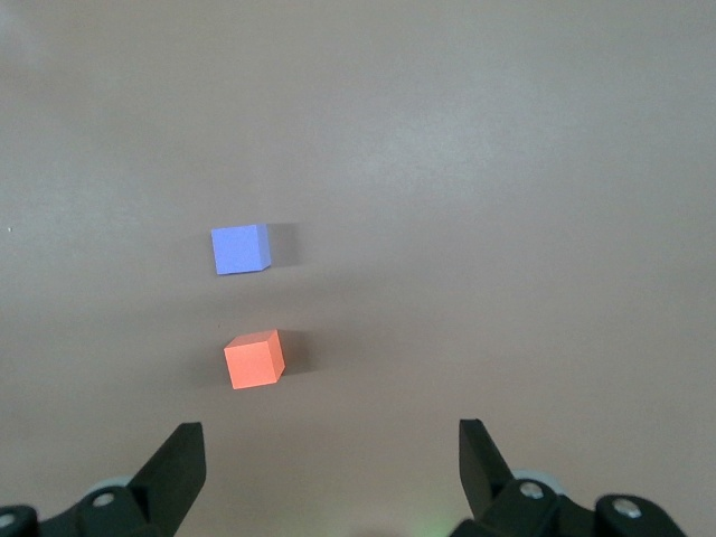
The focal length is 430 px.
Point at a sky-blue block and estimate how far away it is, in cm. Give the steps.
Position in the image: (242, 251)
Endpoints: (239, 227), (244, 271)
Size in the image = √((244 - 239)² + (271 - 227)²) = 44 px
True size ≈ 5.9 cm
Distance from the camera = focal length × true size / size in the image = 430 × 5.9 / 44 = 57.7 cm
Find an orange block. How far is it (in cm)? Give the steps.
Position in the image: (254, 355)
Endpoints: (227, 365), (282, 354)
Size in the image = √((282 - 227)² + (365 - 354)²) = 56 px
True size ≈ 7.7 cm
Distance from the camera = focal length × true size / size in the image = 430 × 7.7 / 56 = 59.1 cm
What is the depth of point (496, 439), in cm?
66.5
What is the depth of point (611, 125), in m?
0.592
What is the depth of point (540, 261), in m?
0.623
